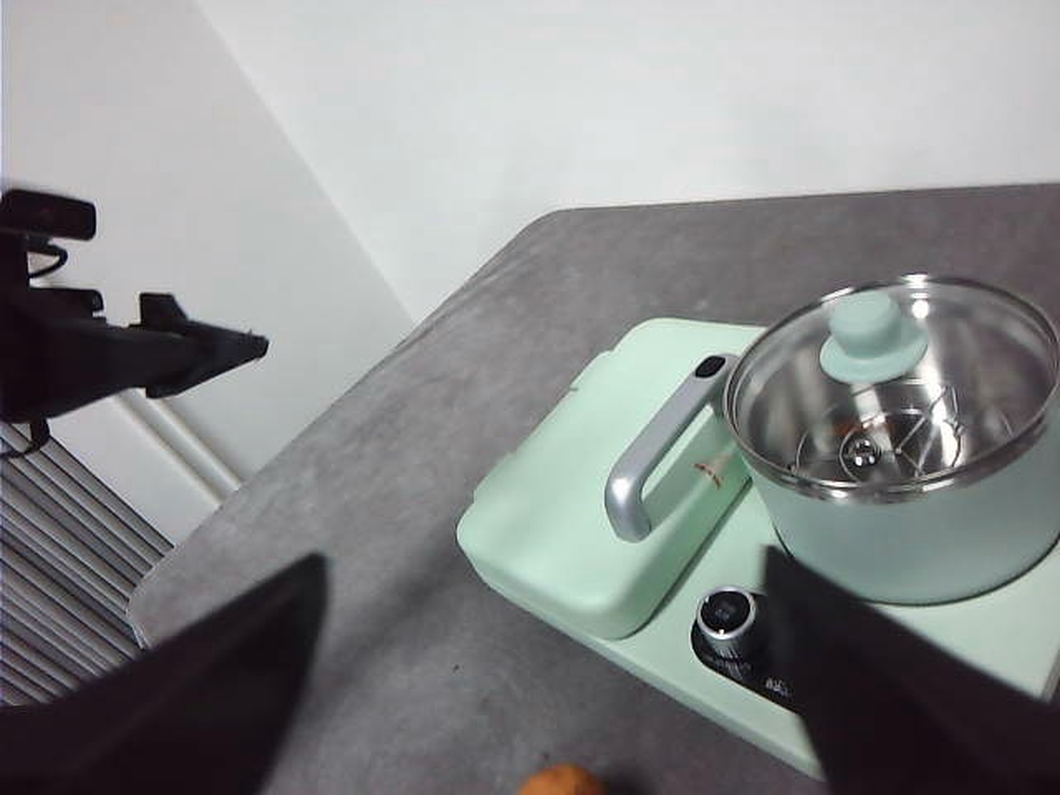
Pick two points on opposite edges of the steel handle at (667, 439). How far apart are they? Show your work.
Physical size ≈ 13.0 cm
Edges: (613, 529), (718, 355)
Apparent size = √((718 - 613)² + (529 - 355)²) = 203 px
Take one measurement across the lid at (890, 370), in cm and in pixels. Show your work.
Physical size ≈ 10.3 cm
Edges: (872, 285), (917, 492)
Apparent size = √((917 - 872)² + (492 - 285)²) = 212 px
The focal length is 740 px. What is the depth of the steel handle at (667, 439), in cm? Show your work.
Distance from the camera = focal length · physical size / apparent size = 740 · 13.0 / 203 = 47.4 cm
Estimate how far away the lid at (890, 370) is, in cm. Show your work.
Distance from the camera = focal length · physical size / apparent size = 740 · 10.3 / 212 = 36.0 cm
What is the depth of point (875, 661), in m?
0.086
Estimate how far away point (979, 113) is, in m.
0.657
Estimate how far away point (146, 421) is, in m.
1.429
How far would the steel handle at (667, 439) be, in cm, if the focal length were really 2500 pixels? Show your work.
Distance from the camera = focal length · physical size / apparent size = 2500 · 13.0 / 203 = 160.1 cm
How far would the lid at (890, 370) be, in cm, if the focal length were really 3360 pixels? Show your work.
Distance from the camera = focal length · physical size / apparent size = 3360 · 10.3 / 212 = 163.2 cm
